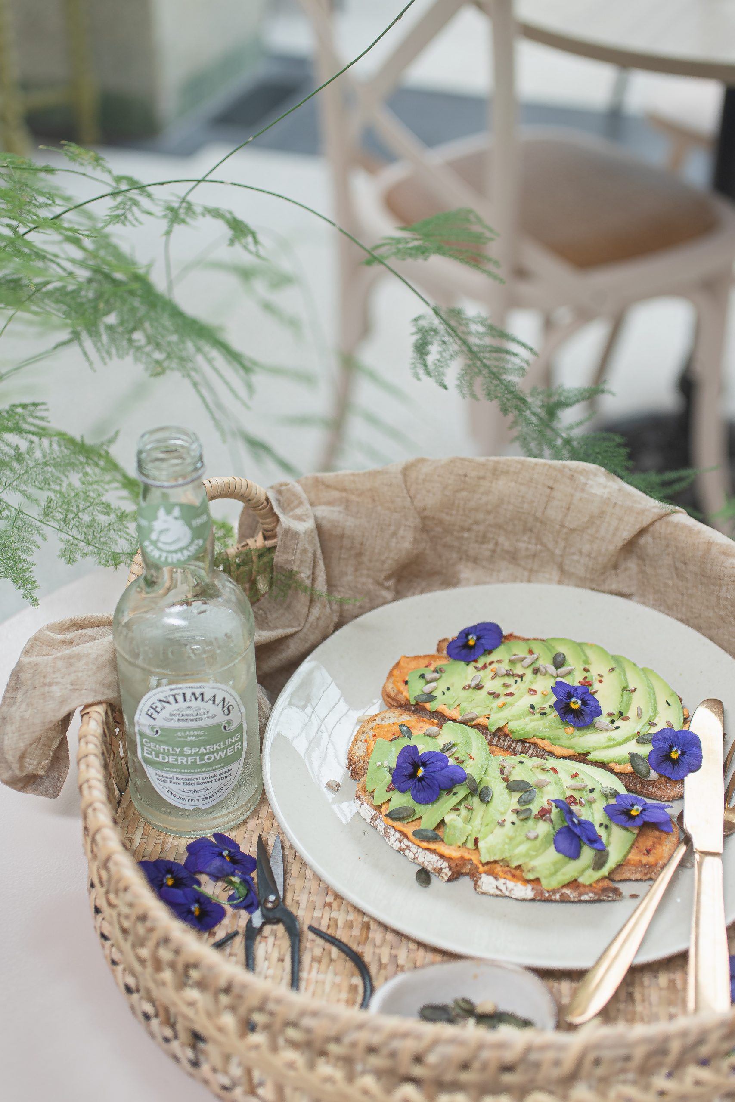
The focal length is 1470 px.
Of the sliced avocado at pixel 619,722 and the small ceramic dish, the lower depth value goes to the small ceramic dish.
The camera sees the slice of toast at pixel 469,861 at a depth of 68.5 centimetres.
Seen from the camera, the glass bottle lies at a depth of 68.2 centimetres.
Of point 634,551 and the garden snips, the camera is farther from point 634,551.
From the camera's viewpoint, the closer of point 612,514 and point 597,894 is point 597,894.
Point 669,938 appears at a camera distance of 65.3 centimetres.
